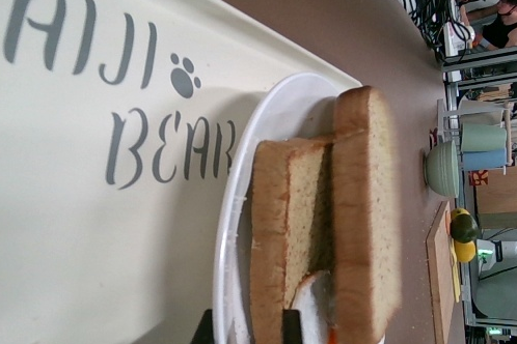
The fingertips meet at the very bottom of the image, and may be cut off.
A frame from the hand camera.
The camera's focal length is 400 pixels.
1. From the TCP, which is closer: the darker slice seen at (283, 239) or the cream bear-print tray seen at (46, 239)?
The nearer one: the darker slice.
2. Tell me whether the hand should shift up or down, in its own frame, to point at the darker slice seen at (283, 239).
Go up.
